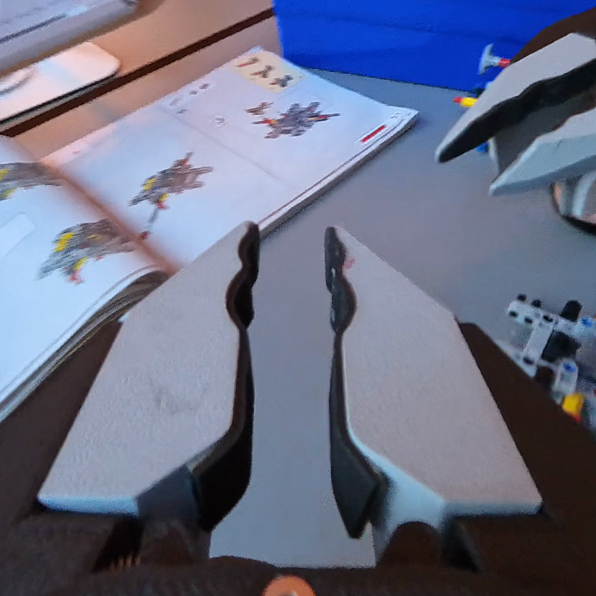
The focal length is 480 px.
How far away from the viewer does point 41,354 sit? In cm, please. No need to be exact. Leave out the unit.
24
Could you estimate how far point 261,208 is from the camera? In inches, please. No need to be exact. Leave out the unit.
13
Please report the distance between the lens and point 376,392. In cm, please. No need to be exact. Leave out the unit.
8
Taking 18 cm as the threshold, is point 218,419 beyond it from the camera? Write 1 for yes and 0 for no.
0
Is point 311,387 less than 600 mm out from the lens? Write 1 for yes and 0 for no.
1
